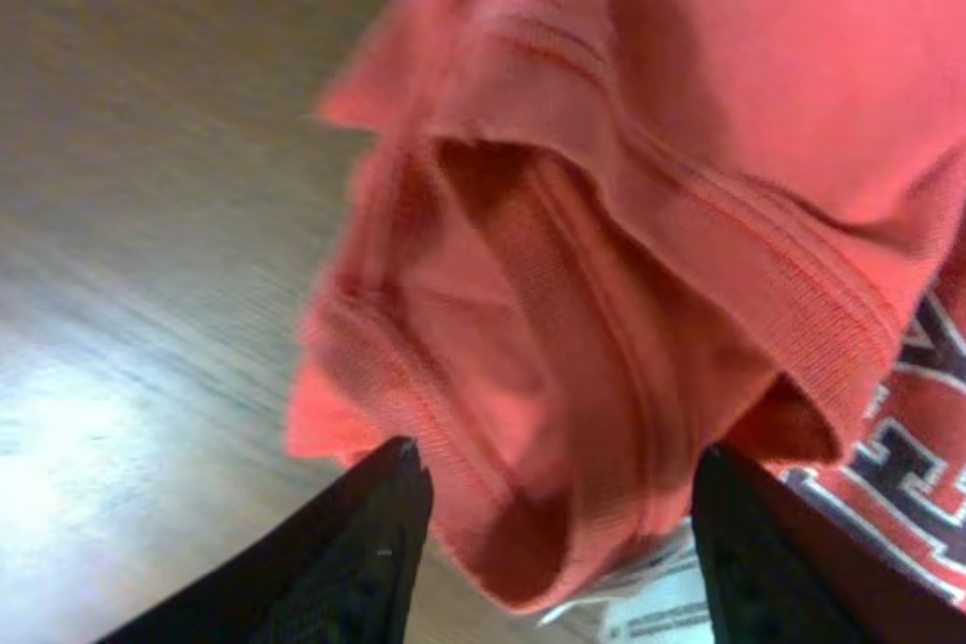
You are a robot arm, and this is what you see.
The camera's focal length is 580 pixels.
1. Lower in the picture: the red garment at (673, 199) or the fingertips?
the fingertips
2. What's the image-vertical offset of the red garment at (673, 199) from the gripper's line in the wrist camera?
up by 4.9 cm
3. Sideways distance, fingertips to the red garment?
right by 1.9 cm
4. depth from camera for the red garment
approximately 9.8 cm
